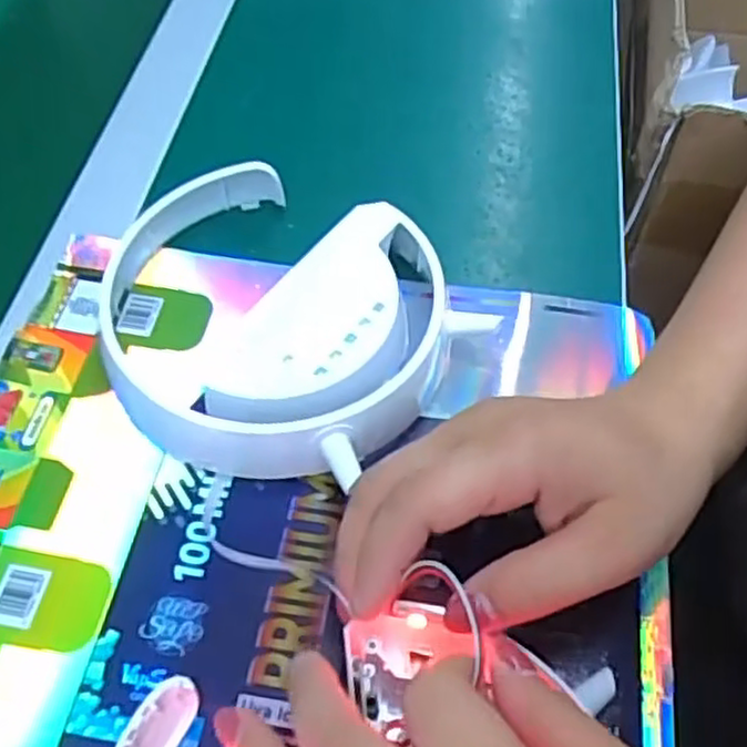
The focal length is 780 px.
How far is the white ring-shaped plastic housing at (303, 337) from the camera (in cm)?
34.3
